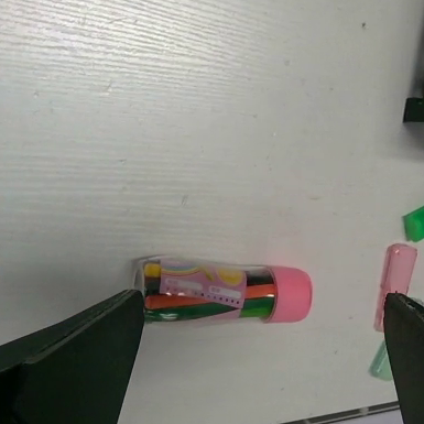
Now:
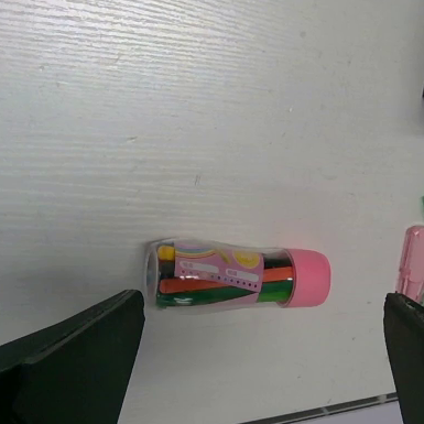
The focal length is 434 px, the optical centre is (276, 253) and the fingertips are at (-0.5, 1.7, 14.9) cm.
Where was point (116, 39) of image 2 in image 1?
[107, 67]
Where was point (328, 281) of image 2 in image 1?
[310, 297]
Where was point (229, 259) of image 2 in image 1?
[213, 276]
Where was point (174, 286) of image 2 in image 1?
[159, 302]
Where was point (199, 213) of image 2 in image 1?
[186, 231]
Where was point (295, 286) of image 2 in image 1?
[277, 303]
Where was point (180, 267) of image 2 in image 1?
[165, 284]
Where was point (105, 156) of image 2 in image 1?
[95, 177]
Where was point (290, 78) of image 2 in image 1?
[274, 104]
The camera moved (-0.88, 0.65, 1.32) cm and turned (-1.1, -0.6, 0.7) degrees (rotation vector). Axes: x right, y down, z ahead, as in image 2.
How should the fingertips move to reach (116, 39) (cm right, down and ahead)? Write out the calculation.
Same point in image 1: (107, 67)
Lens distortion: small
With the camera's turn undone = (107, 67) rotated by (1.1, 0.6, -0.7) degrees = (109, 60)
Disparity in y = 60 - 39 = 21 px
Pixels from centre = 60 - 253 = -193 px
Depth = (focal length × move down - pixels from centre × move ahead) / disparity = (434 × 0.65 - (-193) × 1.32) / 21 = (282.1 - (-254.76)) / 21 = 536.86 / 21 = 25.6 cm
Right of the camera ≈ -9.6 cm
Down from the camera ≈ -12.8 cm
Offset = (right, down, depth) - fingertips = (-9.6, -12.8, 25.6) - (-0.5, 1.7, 14.9) = (-9.1, -14.5, 10.7) cm
Between the fingers? no
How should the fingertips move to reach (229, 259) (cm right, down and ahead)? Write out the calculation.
Same point in image 1: (213, 276)
Lens distortion: small
With the camera's turn undone = (213, 276) rotated by (1.1, 0.6, -0.7) degrees = (218, 268)
Disparity in x = 218 - 229 = -11 px
Pixels from centre = 218 - 276 = -58 px
Depth = (focal length × move right - pixels from centre × move ahead) / disparity = (434 × (-0.88) - (-58) × 1.32) / (-11) = (-381.92 - (-76.56)) / (-11) = -305.36 / (-11) = 27.8 cm
Right of the camera = (x - centre x) × depth / focal length = (229 - 276) × 27.8 / 434 = -3.0 cm
Down from the camera = (y - centre y) × depth / focal length = (259 - 253) × 27.8 / 434 = 0.4 cm
Offset = (right, down, depth) - fingertips = (-3.0, 0.4, 27.8) - (-0.5, 1.7, 14.9) = (-2.5, -1.3, 12.9) cm
Between the fingers? no
